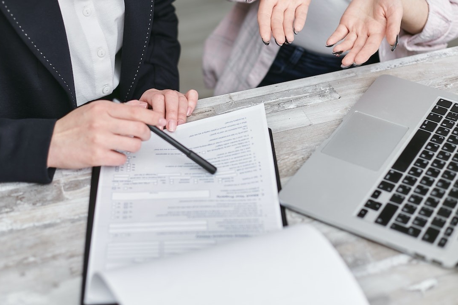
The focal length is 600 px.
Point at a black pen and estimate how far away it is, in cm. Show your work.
Pixel: (184, 150)
Opposite edges: (148, 125), (215, 171)
Apparent size = sqrt((215 - 148)^2 + (171 - 125)^2) = 81 px
Physical size: about 9.7 cm
Distance = focal length * physical size / apparent size = 600 * 9.7 / 81 = 71.9 cm
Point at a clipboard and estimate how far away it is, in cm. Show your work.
Pixel: (93, 211)
Opposite edges: (86, 232), (277, 170)
Apparent size = sqrt((277 - 86)^2 + (232 - 170)^2) = 201 px
Physical size: about 22.8 cm
Distance = focal length * physical size / apparent size = 600 * 22.8 / 201 = 68.1 cm
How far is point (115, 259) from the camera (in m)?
0.62
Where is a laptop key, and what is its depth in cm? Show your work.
Pixel: (411, 150)
Opposite edges: (396, 170), (425, 131)
Apparent size = sqrt((425 - 396)^2 + (170 - 131)^2) = 49 px
Physical size: about 5.9 cm
Distance = focal length * physical size / apparent size = 600 * 5.9 / 49 = 72.2 cm
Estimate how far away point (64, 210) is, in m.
0.68
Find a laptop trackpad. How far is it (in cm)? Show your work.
Pixel: (364, 140)
Opposite edges: (321, 150), (407, 129)
Apparent size = sqrt((407 - 321)^2 + (150 - 129)^2) = 89 px
Physical size: about 11.0 cm
Distance = focal length * physical size / apparent size = 600 * 11.0 / 89 = 74.2 cm
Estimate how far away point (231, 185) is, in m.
0.70
